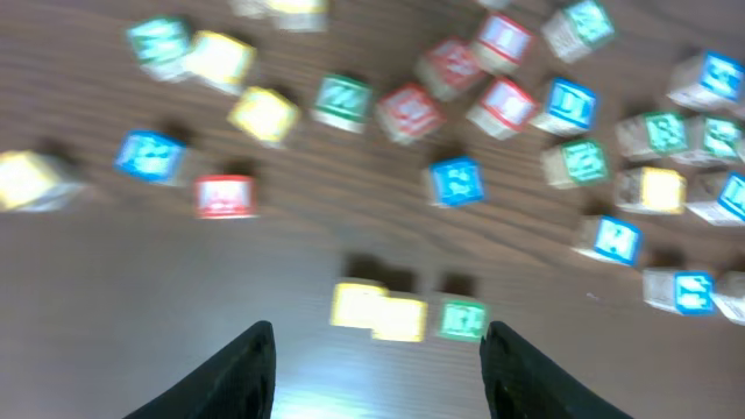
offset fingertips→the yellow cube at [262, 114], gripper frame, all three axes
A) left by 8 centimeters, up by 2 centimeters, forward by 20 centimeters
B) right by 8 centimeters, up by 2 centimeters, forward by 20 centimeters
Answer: A) left by 8 centimeters, up by 2 centimeters, forward by 20 centimeters
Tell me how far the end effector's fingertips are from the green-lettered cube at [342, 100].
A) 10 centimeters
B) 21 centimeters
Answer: B) 21 centimeters
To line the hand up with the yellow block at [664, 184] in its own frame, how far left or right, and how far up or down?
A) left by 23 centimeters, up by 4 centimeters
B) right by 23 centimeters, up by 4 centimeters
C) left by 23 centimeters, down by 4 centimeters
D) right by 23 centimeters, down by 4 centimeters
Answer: D) right by 23 centimeters, down by 4 centimeters
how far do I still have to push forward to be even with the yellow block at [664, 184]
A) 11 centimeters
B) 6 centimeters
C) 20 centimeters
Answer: C) 20 centimeters
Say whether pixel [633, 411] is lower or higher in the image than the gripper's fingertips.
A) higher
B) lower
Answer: B) lower
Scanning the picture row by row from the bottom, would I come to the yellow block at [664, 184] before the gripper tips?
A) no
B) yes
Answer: A) no
